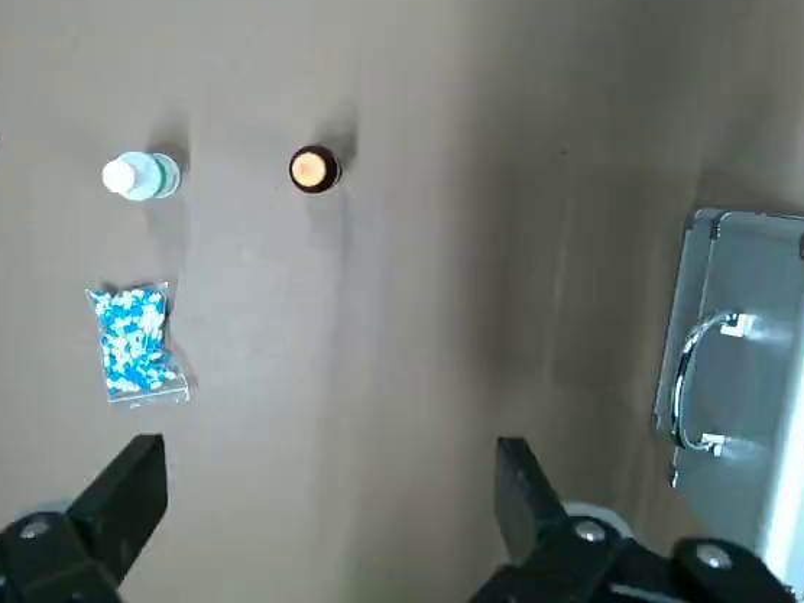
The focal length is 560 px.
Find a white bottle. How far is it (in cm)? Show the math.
Position in the image: (138, 175)
Endpoints: (140, 152), (140, 200)
Apparent size = 200 - 152 = 48 px
Actual size ~ 4.4 cm
Distance from the camera = focal length * actual size / apparent size = 560 * 4.4 / 48 = 51.3 cm
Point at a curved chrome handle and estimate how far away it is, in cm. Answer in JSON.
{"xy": [710, 443], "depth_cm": 42.4}
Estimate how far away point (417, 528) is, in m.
0.65
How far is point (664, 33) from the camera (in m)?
0.56
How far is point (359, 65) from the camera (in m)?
0.57
